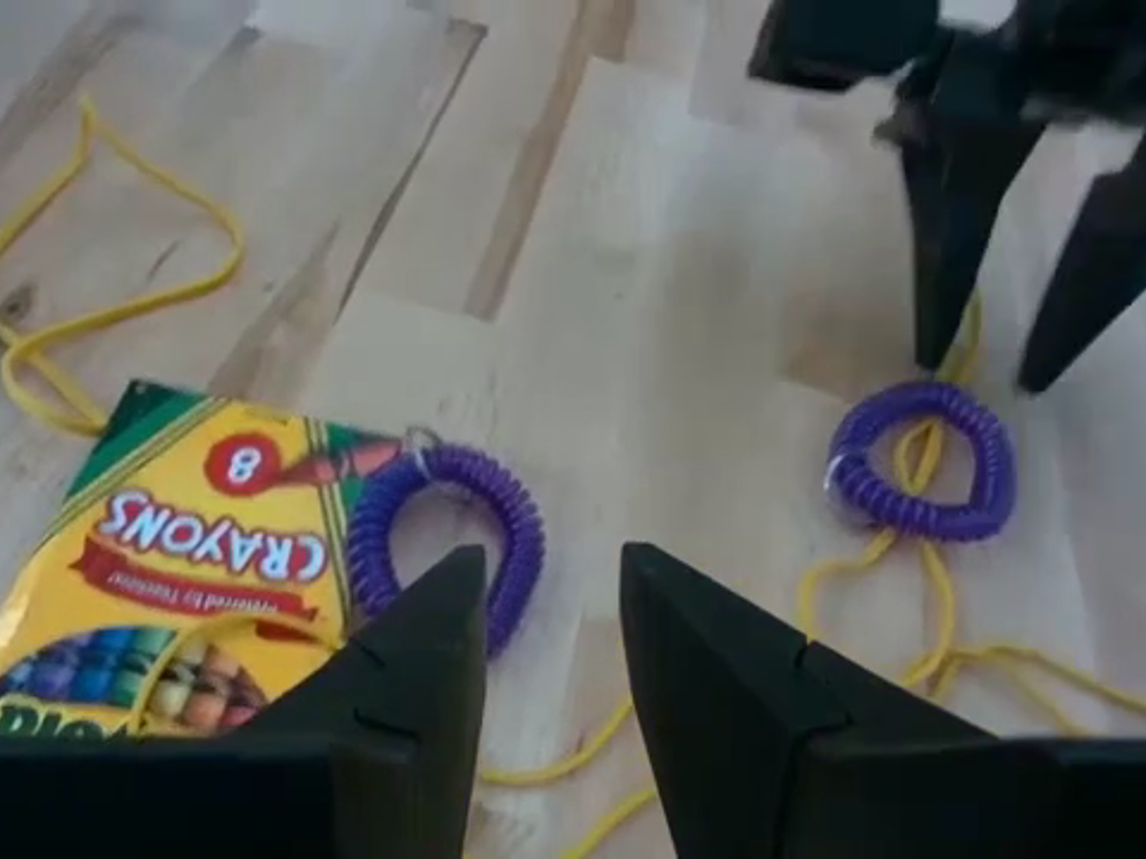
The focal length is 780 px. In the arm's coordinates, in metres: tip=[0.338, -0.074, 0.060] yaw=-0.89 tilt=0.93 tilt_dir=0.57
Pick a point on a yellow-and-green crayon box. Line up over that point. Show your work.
Yellow-and-green crayon box: at (204, 514)
Going straight down, the gripper lands at: (483, 703)
Offset right in the image ≈ -0.066 m
Offset up in the image ≈ 0.037 m
Image right, in the arm's axes = (cos(yaw), sin(yaw)) = (cos(-0.89), sin(-0.89)) = (0.629, -0.777)
Image up, in the arm's axes = (-sin(yaw), cos(yaw)) = (0.777, 0.629)
Move = offset right · image right + offset up · image up = -0.066 · (0.629, -0.777) + 0.037 · (0.777, 0.629) = (-0.013, 0.075) m
Goal = tip + move = (0.338, -0.074) + (-0.013, 0.075) = (0.325, 0.001) m
Length of the move = √((-0.013)² + 0.075²) = 0.076 m
Lined up before moving (within 0.02 m)? 0.076 ≥ 0.02, so no
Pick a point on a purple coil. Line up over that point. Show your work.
Purple coil: at (956, 523)
Going straight down, the gripper lands at: (483, 703)
Offset right in the image ≈ 0.124 m
Offset up in the image ≈ 0.048 m
Image right, in the arm's axes = (cos(yaw), sin(yaw)) = (cos(-0.89), sin(-0.89)) = (0.629, -0.777)
Image up, in the arm's axes = (-sin(yaw), cos(yaw)) = (0.777, 0.629)
Move = offset right · image right + offset up · image up = 0.124 · (0.629, -0.777) + 0.048 · (0.777, 0.629) = (0.115, -0.066) m
Goal = tip + move = (0.338, -0.074) + (0.115, -0.066) = (0.453, -0.140) m
Length of the move = √(0.115² + (-0.066)²) = 0.133 m
Lined up before moving (within 0.02 m)? 0.133 ≥ 0.02, so no
